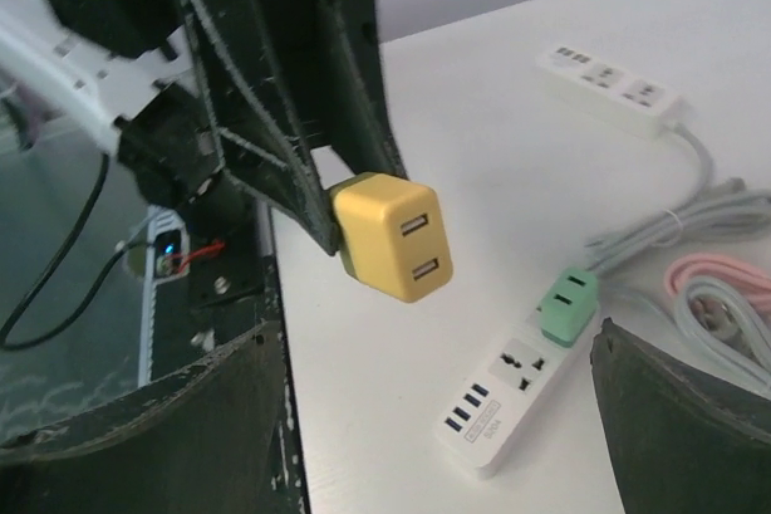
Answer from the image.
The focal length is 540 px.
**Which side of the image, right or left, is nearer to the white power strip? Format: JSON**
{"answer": "right"}

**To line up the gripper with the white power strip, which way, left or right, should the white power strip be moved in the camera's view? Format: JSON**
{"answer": "left"}

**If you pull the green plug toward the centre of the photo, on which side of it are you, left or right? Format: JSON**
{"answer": "left"}

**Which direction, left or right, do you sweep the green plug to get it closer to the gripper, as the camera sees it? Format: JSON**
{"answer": "left"}

